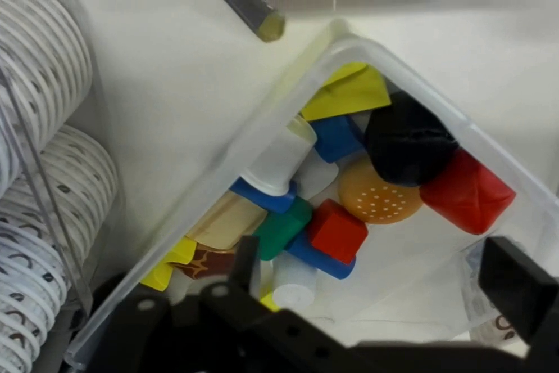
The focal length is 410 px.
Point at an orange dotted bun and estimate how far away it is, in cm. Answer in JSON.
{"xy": [381, 203], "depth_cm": 31.6}
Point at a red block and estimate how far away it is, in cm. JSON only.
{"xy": [336, 231], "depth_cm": 33.5}
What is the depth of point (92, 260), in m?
0.334
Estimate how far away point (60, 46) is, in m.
0.237
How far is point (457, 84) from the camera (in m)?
0.281
